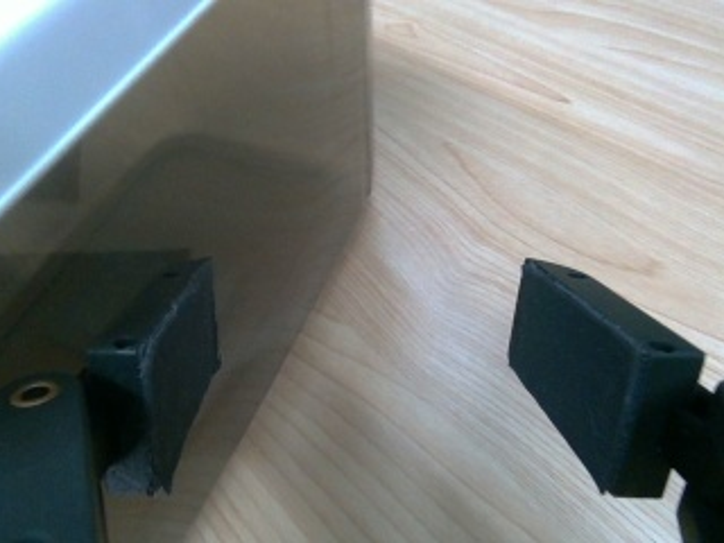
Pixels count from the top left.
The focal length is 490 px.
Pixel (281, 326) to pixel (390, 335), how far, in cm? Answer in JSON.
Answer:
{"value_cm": 3.9}
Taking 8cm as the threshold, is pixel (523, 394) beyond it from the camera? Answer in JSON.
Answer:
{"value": true}
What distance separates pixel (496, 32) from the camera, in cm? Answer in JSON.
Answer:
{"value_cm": 27.1}
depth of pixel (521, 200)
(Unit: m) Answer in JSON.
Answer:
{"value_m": 0.207}
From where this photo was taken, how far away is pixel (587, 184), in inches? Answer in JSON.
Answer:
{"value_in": 8.2}
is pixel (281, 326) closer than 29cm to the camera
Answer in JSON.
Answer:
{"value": true}
